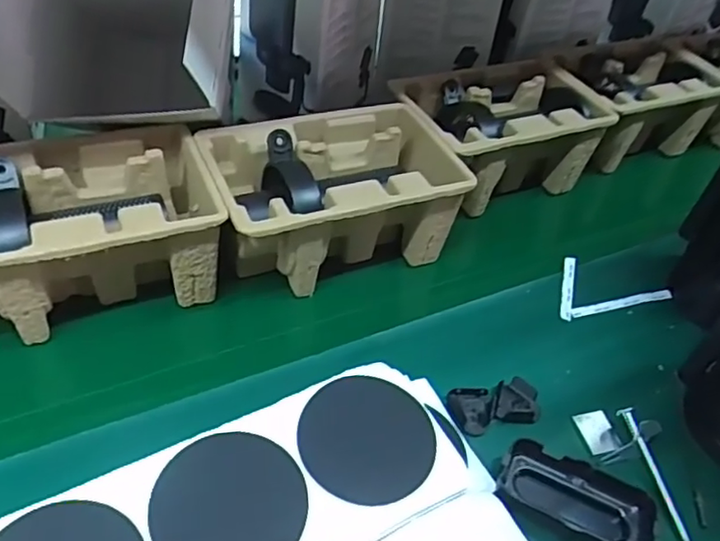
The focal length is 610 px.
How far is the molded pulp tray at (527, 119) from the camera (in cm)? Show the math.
Endpoints: (415, 111), (616, 113)
True size ~ 23.3 cm
Apparent size = sqrt((616 - 415)**2 + (113 - 111)**2) = 201 px
Depth = focal length * true size / apparent size = 610 * 23.3 / 201 = 70.7 cm
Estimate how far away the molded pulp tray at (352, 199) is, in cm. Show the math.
Endpoints: (227, 213), (476, 177)
True size ~ 24.0 cm
Apparent size = sqrt((476 - 227)**2 + (213 - 177)**2) = 252 px
Depth = focal length * true size / apparent size = 610 * 24.0 / 252 = 58.1 cm
